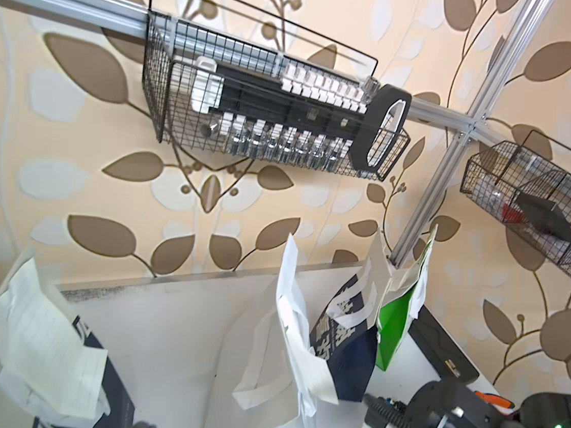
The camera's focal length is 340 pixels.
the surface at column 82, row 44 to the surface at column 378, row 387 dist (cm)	66.7
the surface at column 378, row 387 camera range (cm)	60.0
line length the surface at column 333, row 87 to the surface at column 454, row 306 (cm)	67.7
